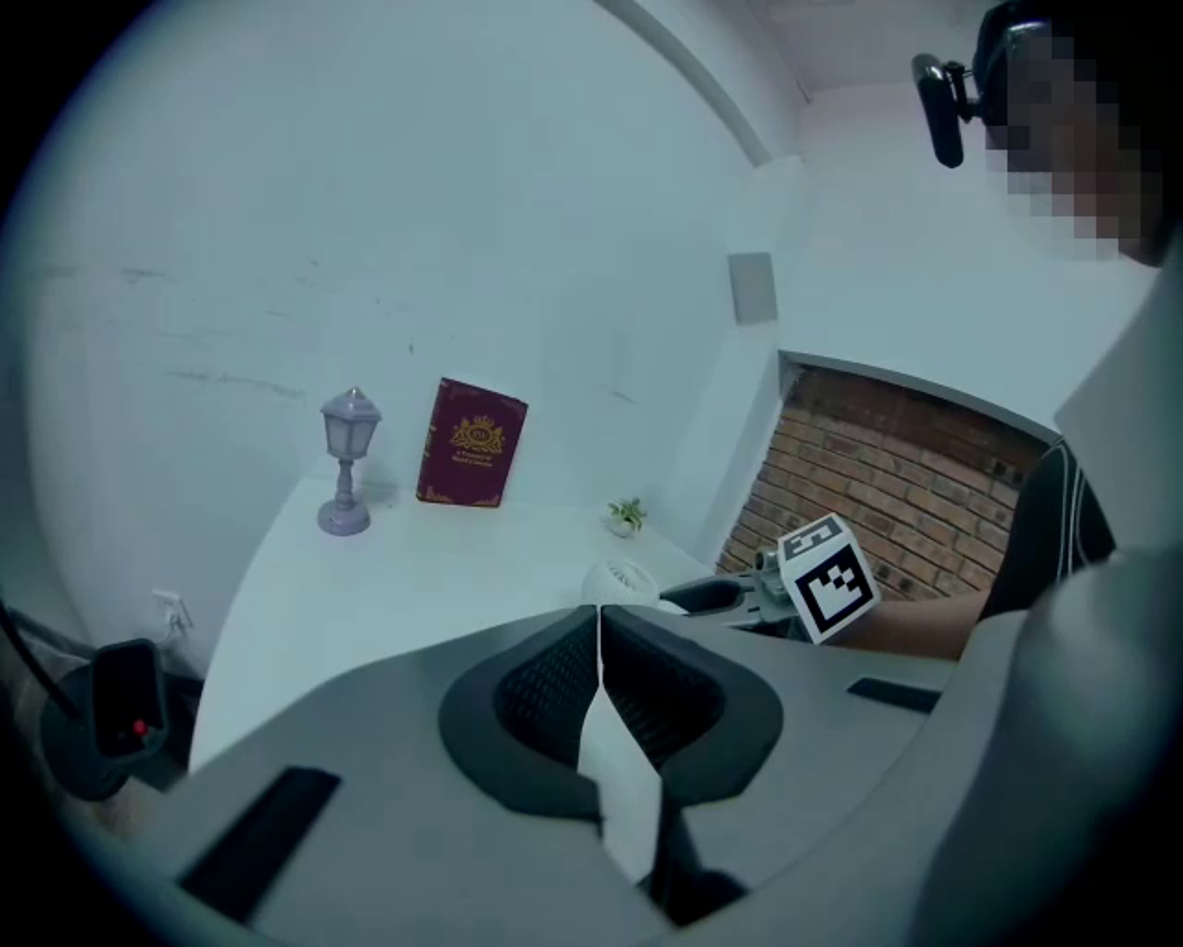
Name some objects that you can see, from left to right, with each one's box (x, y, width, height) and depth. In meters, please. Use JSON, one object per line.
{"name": "purple lantern lamp", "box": [318, 387, 63, 149], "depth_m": 0.263}
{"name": "maroon book", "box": [416, 379, 111, 128], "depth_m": 0.472}
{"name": "white round object", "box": [582, 559, 76, 46], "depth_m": 0.238}
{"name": "small potted plant", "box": [606, 498, 41, 40], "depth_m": 0.613}

